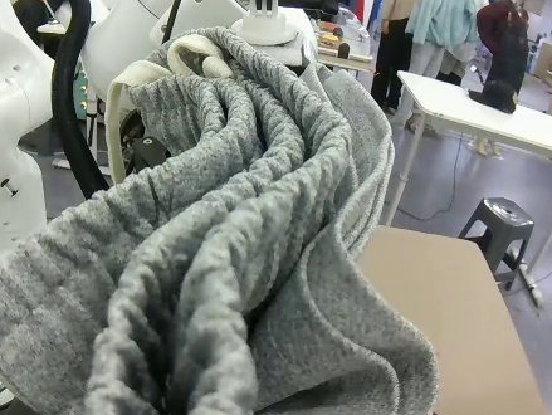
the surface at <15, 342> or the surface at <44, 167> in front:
surface at <15, 342>
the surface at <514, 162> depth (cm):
395.4
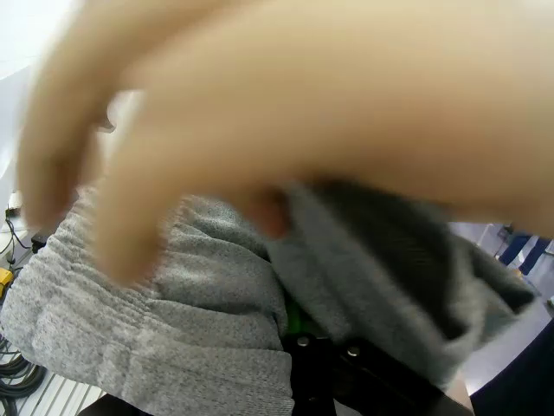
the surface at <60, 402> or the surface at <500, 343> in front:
surface at <60, 402>
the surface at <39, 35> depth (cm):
143.4
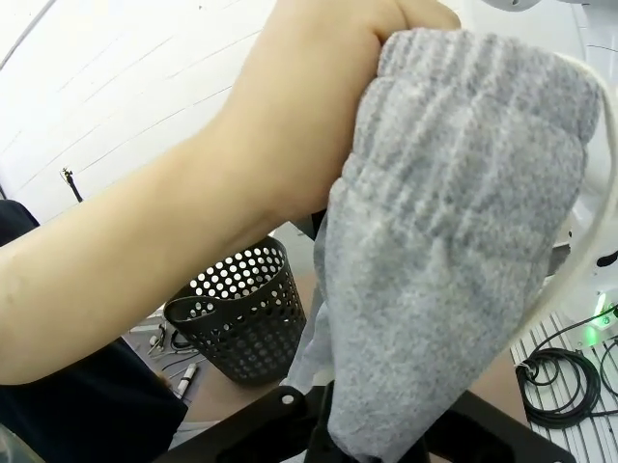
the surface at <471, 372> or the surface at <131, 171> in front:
surface at <471, 372>
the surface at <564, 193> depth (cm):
5.1
